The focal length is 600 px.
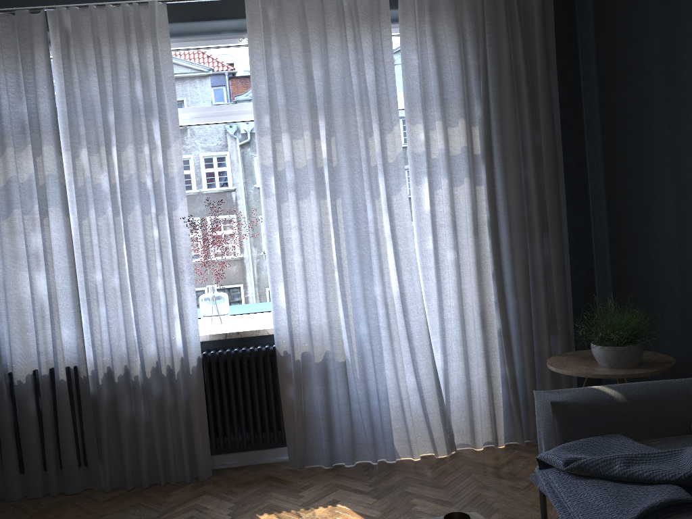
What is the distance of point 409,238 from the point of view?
3554 mm

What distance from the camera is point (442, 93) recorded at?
352 cm

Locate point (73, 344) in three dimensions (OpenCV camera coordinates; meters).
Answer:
(-1.59, 0.44, 3.49)

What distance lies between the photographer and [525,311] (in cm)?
360

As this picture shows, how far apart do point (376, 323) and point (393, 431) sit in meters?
0.66

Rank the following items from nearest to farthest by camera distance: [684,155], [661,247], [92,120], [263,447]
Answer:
1. [684,155]
2. [661,247]
3. [92,120]
4. [263,447]

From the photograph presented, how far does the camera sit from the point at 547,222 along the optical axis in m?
3.64

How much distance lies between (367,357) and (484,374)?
731mm

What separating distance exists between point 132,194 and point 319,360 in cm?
145

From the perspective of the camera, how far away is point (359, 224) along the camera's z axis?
3.50 metres

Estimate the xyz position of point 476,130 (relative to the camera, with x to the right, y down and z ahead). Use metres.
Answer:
(0.77, -0.82, 3.54)

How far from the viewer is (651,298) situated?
10.6ft

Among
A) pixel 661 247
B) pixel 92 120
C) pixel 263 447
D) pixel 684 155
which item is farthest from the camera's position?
pixel 263 447

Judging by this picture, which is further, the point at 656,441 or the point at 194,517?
the point at 194,517

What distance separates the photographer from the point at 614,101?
3.43 m

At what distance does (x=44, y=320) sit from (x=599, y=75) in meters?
3.57

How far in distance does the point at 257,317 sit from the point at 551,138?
6.97 ft

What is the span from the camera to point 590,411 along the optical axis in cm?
246

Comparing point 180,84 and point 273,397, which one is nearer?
point 273,397

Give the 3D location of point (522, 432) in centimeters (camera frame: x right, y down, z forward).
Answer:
(106, 99, 362)

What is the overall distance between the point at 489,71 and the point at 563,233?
107 centimetres

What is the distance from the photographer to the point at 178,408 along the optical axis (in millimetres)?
3459

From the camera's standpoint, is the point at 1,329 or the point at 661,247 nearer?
the point at 661,247
